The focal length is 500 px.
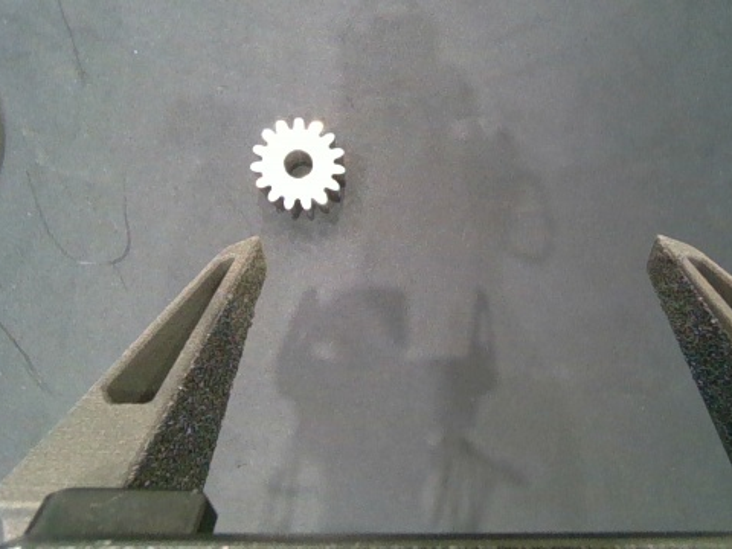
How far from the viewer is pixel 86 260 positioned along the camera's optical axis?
0.298 metres

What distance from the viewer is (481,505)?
0.993 feet

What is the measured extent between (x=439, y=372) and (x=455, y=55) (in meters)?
0.198

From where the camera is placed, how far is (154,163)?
300 millimetres

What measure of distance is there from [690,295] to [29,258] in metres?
0.326

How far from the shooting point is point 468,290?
30.4cm

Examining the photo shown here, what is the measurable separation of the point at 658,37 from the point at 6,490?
389mm

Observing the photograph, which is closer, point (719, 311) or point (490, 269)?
point (719, 311)

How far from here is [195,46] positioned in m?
0.302

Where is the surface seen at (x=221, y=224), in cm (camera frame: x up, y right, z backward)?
(2.9, -8.4, -30.0)

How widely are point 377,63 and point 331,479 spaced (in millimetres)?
255

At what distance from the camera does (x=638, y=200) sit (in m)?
0.308

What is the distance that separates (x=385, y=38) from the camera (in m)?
0.305

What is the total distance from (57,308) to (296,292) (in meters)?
0.134

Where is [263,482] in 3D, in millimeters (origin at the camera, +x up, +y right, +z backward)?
(-124, -60, -299)

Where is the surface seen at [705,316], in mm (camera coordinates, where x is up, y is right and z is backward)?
(-9, 69, -95)

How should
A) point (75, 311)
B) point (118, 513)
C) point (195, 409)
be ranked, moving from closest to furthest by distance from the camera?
1. point (118, 513)
2. point (195, 409)
3. point (75, 311)

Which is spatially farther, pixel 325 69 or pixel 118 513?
pixel 325 69

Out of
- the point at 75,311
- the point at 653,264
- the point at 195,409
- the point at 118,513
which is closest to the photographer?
the point at 118,513

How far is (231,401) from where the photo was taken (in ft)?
0.982

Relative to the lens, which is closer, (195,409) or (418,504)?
(195,409)

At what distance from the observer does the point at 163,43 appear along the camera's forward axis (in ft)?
0.988

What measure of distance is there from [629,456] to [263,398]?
236 millimetres
